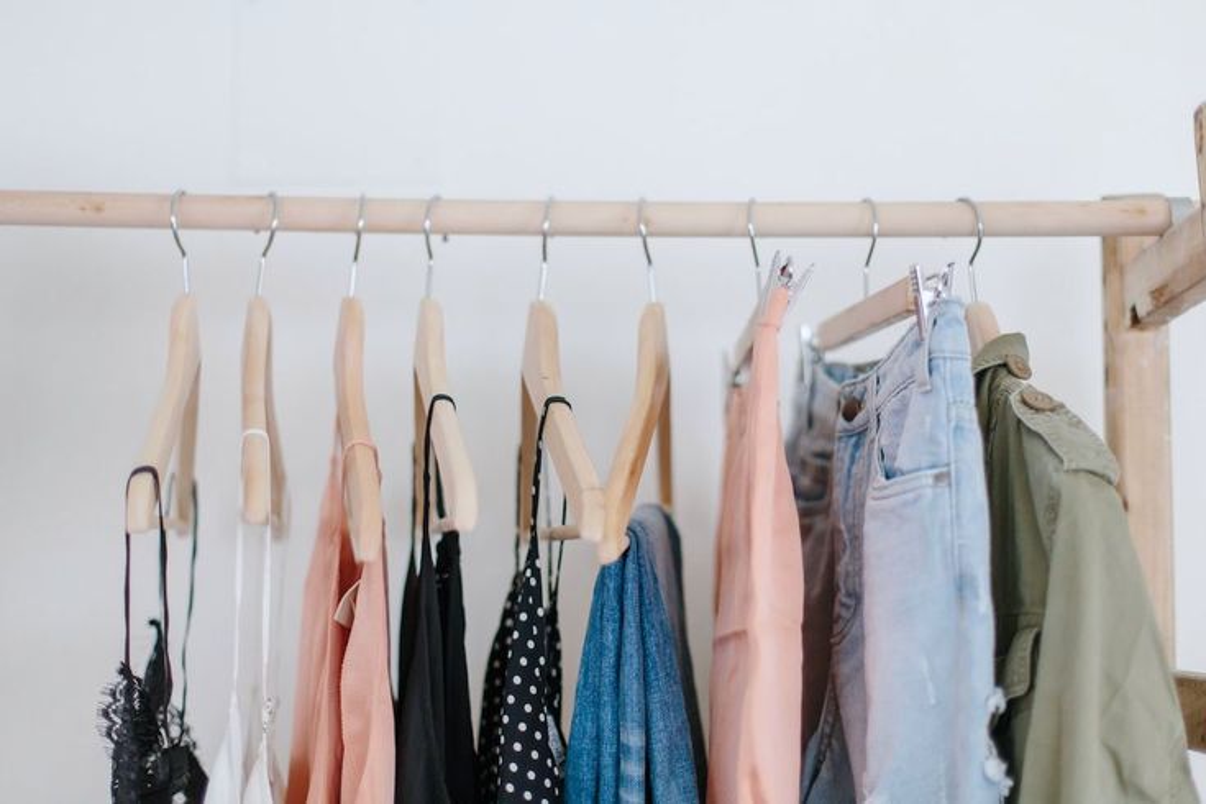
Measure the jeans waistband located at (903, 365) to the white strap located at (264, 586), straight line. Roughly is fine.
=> Approx. 0.5 m.
